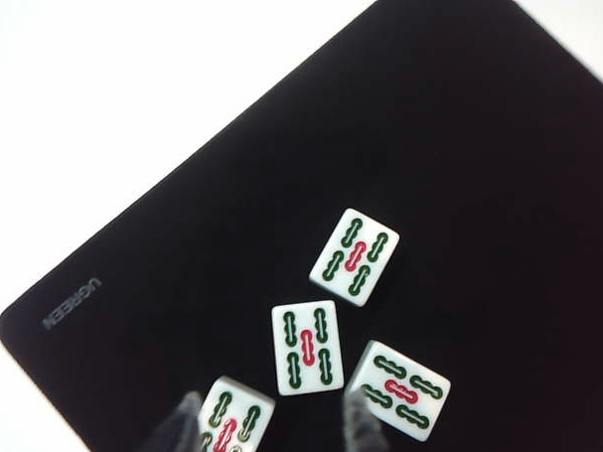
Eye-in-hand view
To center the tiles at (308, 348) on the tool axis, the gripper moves 0.2 inches to the right and 3.2 inches down.
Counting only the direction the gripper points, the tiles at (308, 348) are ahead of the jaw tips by 4.4 inches.
